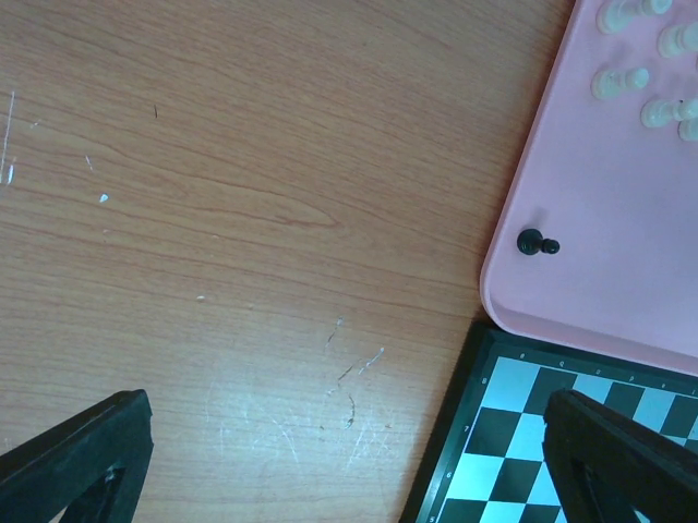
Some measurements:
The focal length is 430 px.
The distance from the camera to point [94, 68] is 7 inches.
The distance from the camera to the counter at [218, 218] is 8 inches.
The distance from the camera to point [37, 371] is 8 inches.
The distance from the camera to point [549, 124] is 9 inches.
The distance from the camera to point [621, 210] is 11 inches.
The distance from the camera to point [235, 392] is 9 inches.
